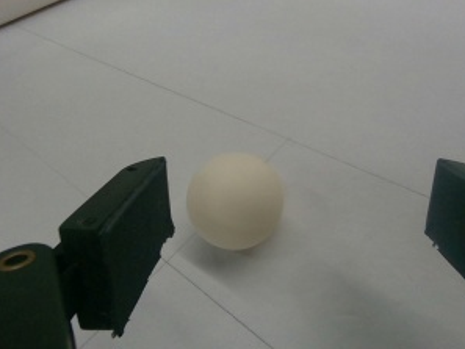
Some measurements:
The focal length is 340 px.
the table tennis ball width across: 3.7 centimetres
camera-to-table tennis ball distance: 12.5 centimetres
